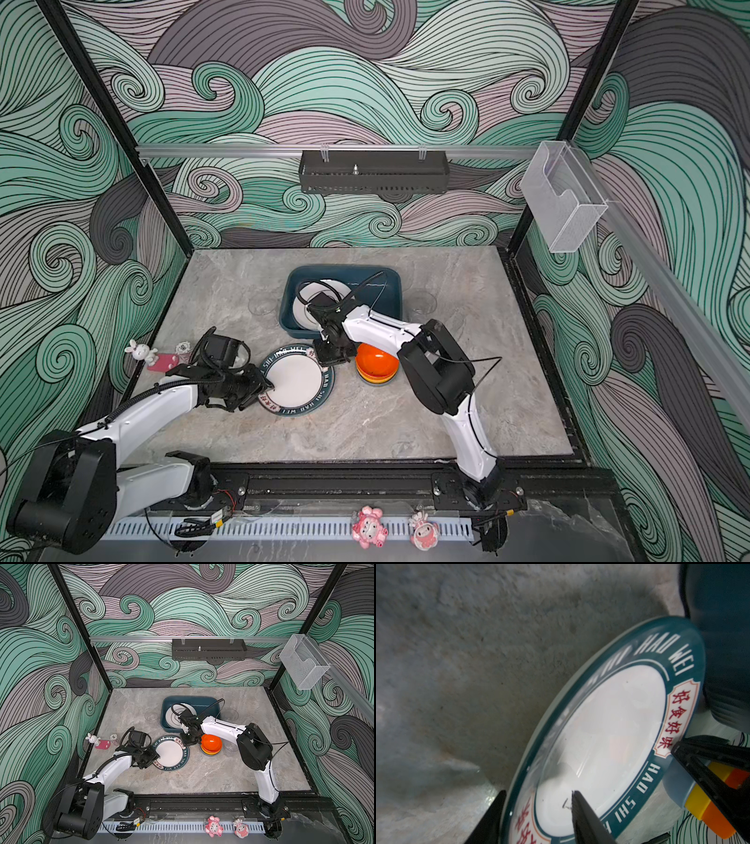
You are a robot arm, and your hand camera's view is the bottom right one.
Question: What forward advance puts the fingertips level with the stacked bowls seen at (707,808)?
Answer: 2.4in or so.

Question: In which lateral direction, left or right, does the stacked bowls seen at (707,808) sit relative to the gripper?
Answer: The answer is right.

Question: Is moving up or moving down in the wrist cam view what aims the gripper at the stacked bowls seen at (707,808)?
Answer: The gripper should go down.

